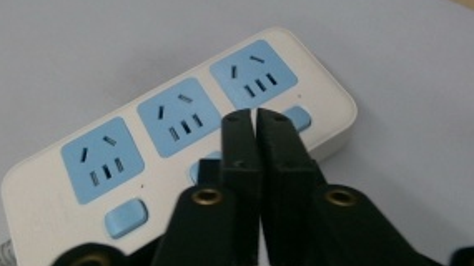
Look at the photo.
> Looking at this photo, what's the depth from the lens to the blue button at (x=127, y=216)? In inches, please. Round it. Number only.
6
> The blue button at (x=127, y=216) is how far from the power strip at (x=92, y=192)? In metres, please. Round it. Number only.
0.02
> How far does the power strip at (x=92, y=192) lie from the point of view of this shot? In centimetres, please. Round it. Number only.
16
